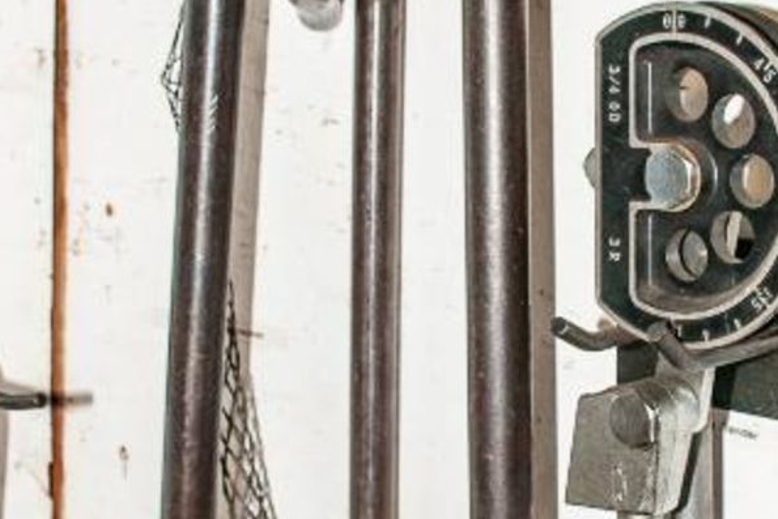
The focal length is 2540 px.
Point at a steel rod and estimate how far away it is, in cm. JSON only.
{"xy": [196, 319], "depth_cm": 149.2}
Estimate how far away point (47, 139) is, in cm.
177.4
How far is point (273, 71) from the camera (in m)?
1.632
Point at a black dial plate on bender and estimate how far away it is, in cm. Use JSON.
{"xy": [715, 174], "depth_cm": 131.3}
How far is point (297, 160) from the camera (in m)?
1.629
